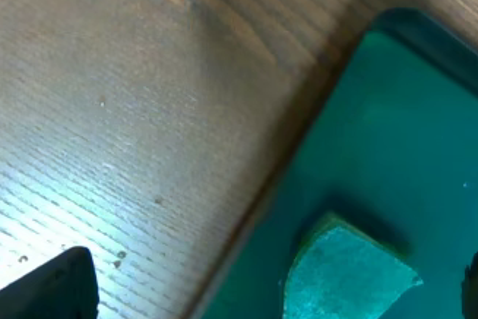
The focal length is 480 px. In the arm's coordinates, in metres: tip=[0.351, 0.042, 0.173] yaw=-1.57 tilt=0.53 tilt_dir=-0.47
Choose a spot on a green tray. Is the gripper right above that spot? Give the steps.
Green tray: at (439, 157)
Going straight down, the gripper lands at: (195, 169)
Gap right in the image ~ 0.157 m
Gap up in the image ~ 0.006 m
Image right, in the arm's axes = (cos(yaw), sin(yaw)) = (cos(-1.57), sin(-1.57)) = (0.001, -1.000)
Image up, in the arm's axes = (-sin(yaw), cos(yaw)) = (1.000, 0.001)
Move = gap right * image right + gap up * image up = 0.157 * (0.001, -1.000) + 0.006 * (1.000, 0.001) = (0.006, -0.157) m
Goal = tip + move = (0.351, 0.042) + (0.006, -0.157) = (0.357, -0.115) m
Length of the move = sqrt(0.006**2 + (-0.157)**2) = 0.157 m
Lined up (within 0.02 m)? 0.157 >= 0.02, so no
